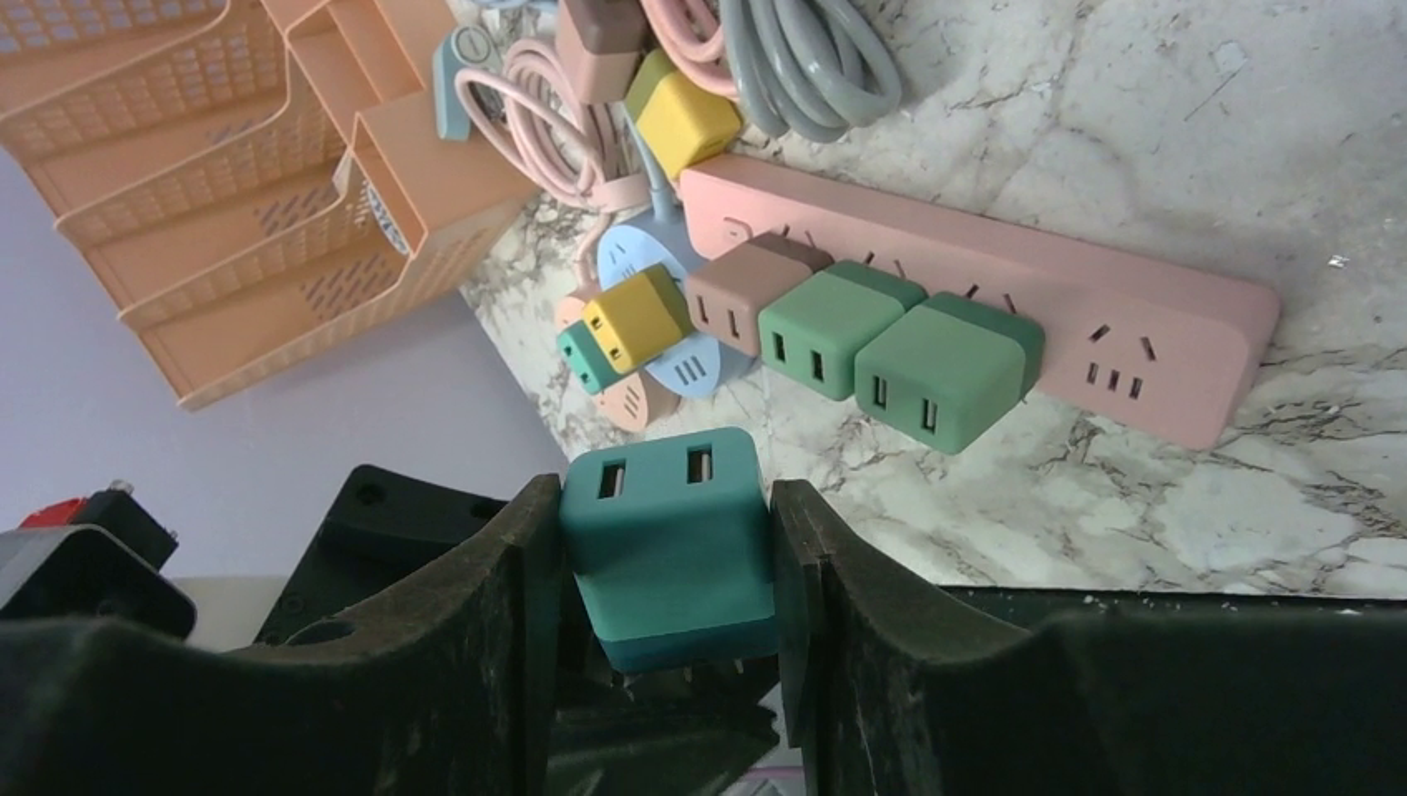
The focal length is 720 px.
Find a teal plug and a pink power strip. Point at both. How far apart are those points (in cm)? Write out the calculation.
Teal plug: pixel (661, 514), depth ≈ 13.3 cm
Pink power strip: pixel (1160, 327), depth ≈ 19.4 cm
Offset across the image ≈ 13.8 cm
Depth offset = 19.4 - 13.3 = 6.1 cm
Straight-line distance = sqrt(offset across the image^2 + depth offset^2) = sqrt(13.8^2 + 6.1^2) = 15.1 cm
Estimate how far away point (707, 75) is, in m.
0.283
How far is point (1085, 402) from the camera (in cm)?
22.4
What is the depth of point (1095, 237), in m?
0.224
